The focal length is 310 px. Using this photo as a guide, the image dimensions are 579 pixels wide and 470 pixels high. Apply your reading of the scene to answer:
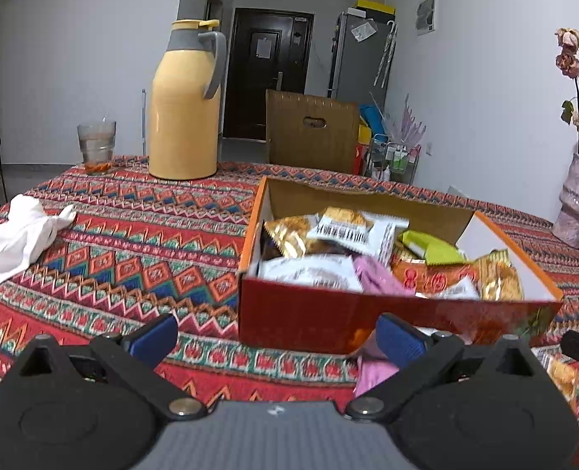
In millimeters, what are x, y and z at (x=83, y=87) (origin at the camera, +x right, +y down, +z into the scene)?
(-1936, -1419, 2242)

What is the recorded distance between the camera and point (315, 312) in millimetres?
211

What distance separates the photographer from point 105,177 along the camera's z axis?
530mm

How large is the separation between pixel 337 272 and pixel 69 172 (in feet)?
2.035

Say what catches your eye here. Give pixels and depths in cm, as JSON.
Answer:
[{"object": "pink packet", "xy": [374, 371], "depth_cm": 20.0}, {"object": "red snack box", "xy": [366, 315], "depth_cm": 21.2}, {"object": "grey fridge", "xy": [360, 55], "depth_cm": 260.0}, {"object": "red patterned cloth", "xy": [124, 228], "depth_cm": 36.9}, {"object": "crumpled white cloth", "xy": [18, 238], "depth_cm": 25.4}, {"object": "yellow thermos jug", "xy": [187, 103], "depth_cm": 49.3}]

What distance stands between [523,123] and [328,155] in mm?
847

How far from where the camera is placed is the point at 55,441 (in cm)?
3.5

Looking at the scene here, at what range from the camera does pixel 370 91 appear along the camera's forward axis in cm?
276.6

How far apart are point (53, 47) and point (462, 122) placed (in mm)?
3545

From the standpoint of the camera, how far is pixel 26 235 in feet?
0.866

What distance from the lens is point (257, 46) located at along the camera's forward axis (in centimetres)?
404.5

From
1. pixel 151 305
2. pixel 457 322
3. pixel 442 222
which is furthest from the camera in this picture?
pixel 442 222

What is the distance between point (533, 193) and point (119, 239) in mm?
1254

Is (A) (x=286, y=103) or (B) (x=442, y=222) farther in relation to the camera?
(A) (x=286, y=103)

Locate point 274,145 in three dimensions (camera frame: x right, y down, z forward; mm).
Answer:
(-56, -337, 1140)

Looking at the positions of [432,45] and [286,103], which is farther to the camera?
[432,45]

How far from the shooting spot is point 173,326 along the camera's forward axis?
126 mm

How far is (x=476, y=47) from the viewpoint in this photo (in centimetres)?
120.4
